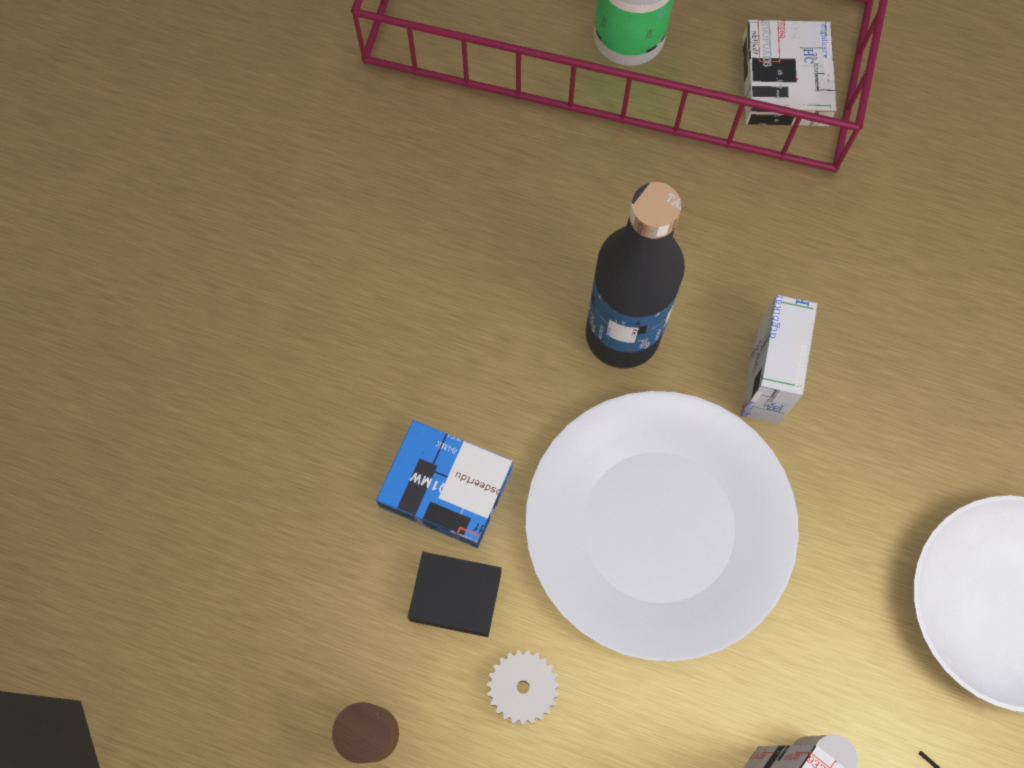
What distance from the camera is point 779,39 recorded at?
988 millimetres

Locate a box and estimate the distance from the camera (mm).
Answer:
(779, 359), 848 mm

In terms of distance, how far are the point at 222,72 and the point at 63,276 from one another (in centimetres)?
22.0

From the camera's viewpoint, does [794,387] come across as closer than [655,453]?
Yes

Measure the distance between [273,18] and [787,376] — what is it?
54.2 centimetres

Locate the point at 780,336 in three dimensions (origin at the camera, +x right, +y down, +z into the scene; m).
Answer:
(0.194, -0.034, 0.853)

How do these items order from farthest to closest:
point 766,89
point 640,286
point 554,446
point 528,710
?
point 766,89, point 554,446, point 528,710, point 640,286

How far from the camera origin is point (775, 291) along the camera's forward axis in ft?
3.119

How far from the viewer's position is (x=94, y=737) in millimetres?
850

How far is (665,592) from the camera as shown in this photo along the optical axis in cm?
87.6

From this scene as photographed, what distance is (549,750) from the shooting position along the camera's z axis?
0.847 m

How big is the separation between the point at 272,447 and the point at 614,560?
27.6 cm

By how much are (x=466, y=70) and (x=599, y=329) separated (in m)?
0.263

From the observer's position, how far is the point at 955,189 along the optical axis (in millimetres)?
977

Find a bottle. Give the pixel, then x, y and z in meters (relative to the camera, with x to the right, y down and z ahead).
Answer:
[636, 280], at (0.082, -0.068, 0.781)

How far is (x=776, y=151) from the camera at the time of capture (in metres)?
0.980

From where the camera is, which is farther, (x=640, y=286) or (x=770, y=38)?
(x=770, y=38)

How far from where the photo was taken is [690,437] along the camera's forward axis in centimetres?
90.5

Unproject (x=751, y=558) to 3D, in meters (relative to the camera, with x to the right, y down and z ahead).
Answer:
(0.178, 0.129, 0.877)
